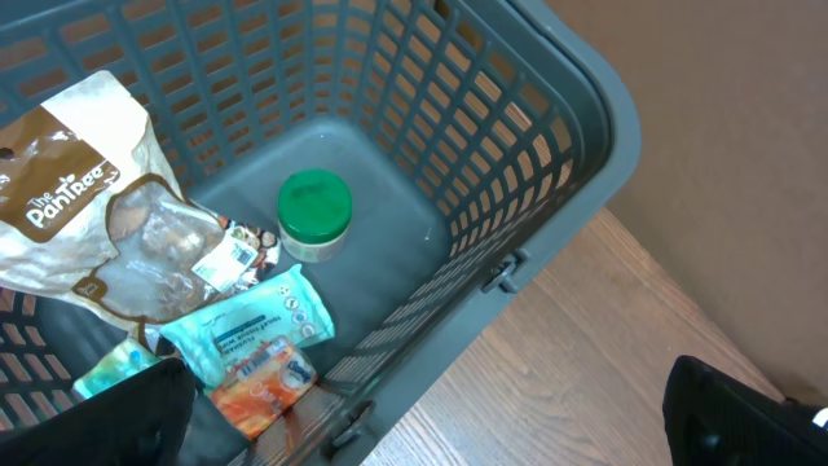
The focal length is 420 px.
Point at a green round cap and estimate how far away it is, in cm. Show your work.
Position in the image: (315, 207)
Endpoints: (277, 207), (351, 207)
Span in pixels = 351 - 277 = 74 px
Physical span ≈ 6.4 cm
Depth = focal length · physical span / span in pixels = 420 · 6.4 / 74 = 36.3 cm
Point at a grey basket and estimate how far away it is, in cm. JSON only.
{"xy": [449, 101], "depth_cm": 39.1}
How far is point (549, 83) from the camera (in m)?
0.292
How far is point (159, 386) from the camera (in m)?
0.086
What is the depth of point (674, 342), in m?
0.542
